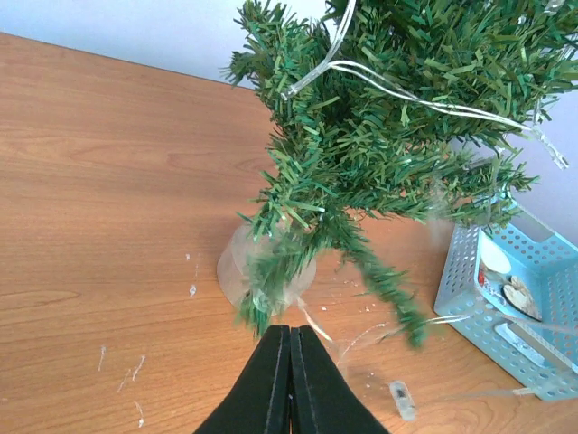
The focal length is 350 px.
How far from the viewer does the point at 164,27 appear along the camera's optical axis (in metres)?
0.527

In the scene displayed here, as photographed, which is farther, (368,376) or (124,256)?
(368,376)

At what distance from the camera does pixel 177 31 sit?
1.761ft

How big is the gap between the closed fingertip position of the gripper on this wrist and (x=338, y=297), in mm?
344

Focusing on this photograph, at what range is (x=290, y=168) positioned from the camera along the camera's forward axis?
0.194 metres

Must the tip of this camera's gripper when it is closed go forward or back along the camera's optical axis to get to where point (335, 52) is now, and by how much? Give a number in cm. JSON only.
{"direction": "forward", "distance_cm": 6.8}

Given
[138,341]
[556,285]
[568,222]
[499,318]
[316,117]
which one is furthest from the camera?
[568,222]

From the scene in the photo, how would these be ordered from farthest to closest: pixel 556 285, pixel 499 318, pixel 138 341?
pixel 556 285 → pixel 499 318 → pixel 138 341

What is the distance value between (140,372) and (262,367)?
0.267 m

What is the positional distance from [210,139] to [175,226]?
0.164 metres

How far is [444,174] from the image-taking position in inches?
9.41

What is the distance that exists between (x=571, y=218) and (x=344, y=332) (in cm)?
60.6

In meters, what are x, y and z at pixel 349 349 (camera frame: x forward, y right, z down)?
(0.391, 0.071, 0.146)

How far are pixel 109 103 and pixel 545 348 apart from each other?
2.016ft

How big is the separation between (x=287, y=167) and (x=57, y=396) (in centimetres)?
24.0

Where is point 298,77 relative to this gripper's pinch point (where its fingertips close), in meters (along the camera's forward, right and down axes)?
(0.071, 0.004, -0.101)

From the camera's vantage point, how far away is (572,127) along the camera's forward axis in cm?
71.0

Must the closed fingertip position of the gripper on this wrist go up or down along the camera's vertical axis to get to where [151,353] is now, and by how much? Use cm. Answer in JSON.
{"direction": "down", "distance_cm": 8.1}

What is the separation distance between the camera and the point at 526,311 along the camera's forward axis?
0.568 meters

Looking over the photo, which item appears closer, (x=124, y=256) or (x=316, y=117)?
(x=316, y=117)

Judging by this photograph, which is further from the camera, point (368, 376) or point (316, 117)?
point (368, 376)

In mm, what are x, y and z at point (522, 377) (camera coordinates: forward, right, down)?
(463, 313, 211)

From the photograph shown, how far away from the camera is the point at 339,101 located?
20.0 cm

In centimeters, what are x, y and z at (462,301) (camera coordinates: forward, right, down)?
(44.5, 22.4, 10.6)

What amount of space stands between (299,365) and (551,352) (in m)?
0.471

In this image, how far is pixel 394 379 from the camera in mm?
393

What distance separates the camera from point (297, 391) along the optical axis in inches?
2.54
